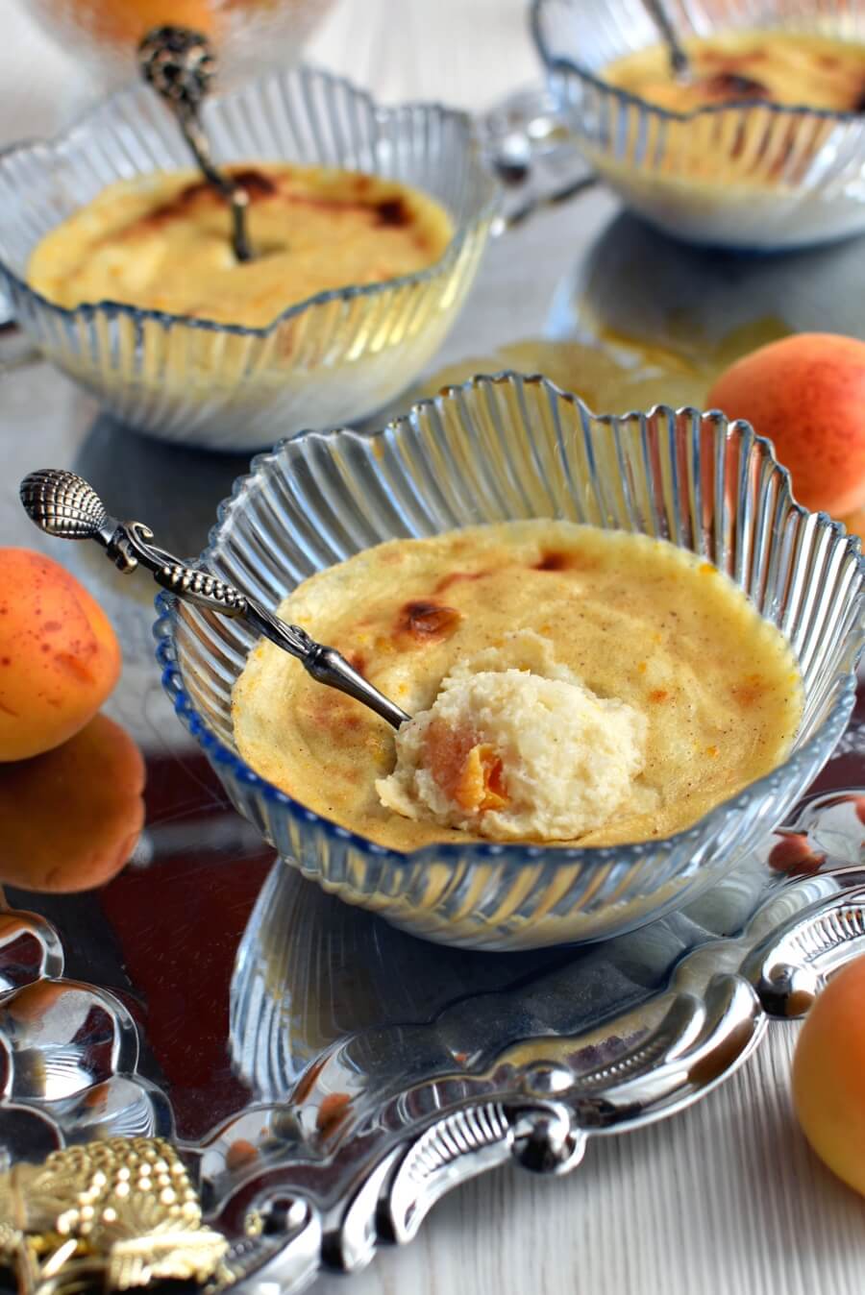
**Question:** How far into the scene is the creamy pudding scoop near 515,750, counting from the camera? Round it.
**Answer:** About 36 centimeters from the camera.

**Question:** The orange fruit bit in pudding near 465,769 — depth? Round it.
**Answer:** Roughly 36 centimeters from the viewpoint.

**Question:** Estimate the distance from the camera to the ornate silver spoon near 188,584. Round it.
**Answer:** I'd say 38 centimeters.

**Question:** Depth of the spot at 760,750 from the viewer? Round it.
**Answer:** It's roughly 38 centimeters from the lens.

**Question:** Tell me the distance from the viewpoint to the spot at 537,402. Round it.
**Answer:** Around 43 centimeters.

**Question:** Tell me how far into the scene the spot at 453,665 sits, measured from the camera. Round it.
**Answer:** About 40 centimeters.

